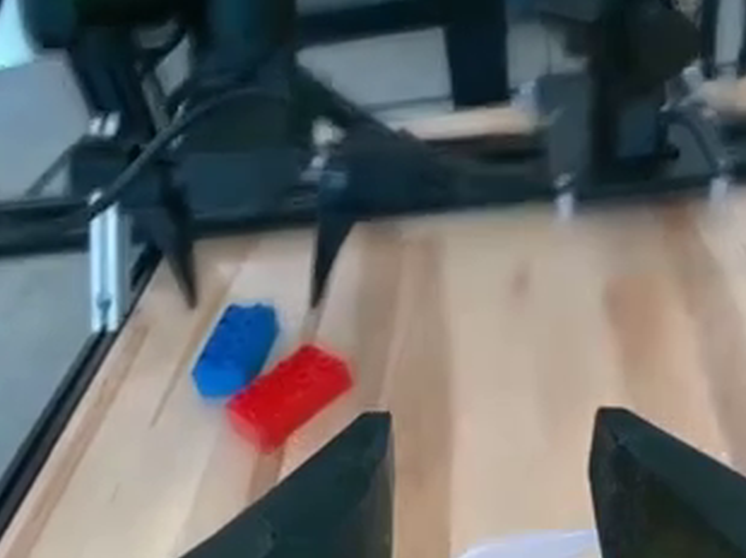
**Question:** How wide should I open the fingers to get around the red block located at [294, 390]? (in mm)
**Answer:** 35 mm

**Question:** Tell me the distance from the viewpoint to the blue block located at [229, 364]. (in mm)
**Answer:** 447 mm

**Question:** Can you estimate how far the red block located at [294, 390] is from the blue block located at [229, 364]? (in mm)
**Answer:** 50 mm

